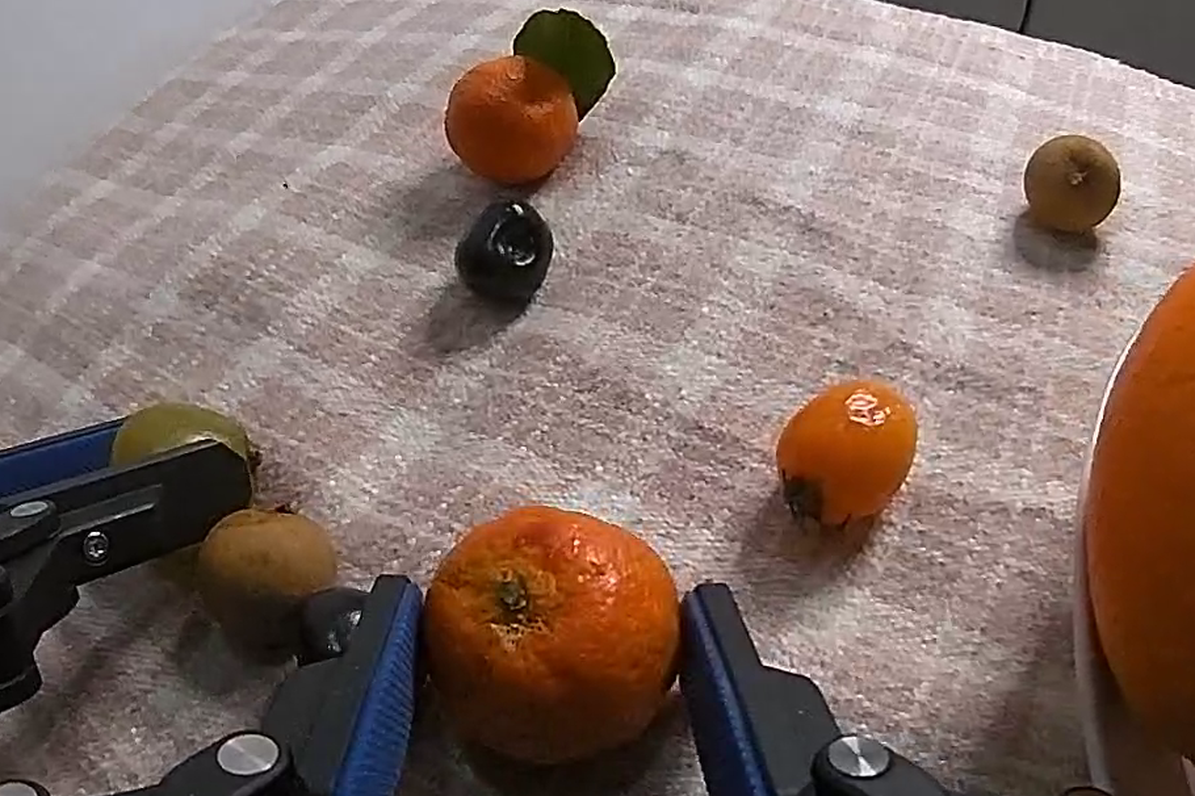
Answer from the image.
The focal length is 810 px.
Suppose we store range-from-camera for the leafed tangerine at (512, 117) and the kumquat. Which gets the minimum of the two ranges, the kumquat or the leafed tangerine at (512, 117)?
The kumquat

To crop this photo so the small brown fruit at (1073, 183) stays in but the dark plum is cut off, which side should I trim from, right or left?
Left

If I nudge the kumquat closer to the dark plum, which way does it travel in the photo, left or right?
Left

If the leafed tangerine at (512, 117) and the small brown fruit at (1073, 183) traded places, would the leafed tangerine at (512, 117) then be on the left or right of the small brown fruit at (1073, 183) in the photo?
Right

If this photo were printed on thin paper and held up to a light, would the leafed tangerine at (512, 117) look to the left or right of the kumquat when seen from the back?
Right

If the leafed tangerine at (512, 117) and the kumquat were towed in a line straight toward the camera, would the kumquat be in front?
Yes

